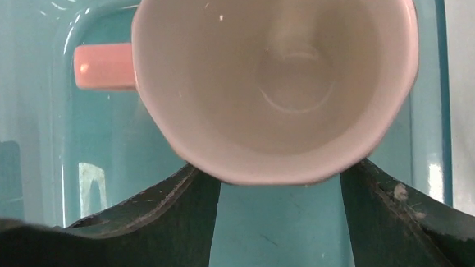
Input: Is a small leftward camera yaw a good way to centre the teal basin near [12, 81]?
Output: Yes.
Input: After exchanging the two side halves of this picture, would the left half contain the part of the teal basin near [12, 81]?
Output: No.
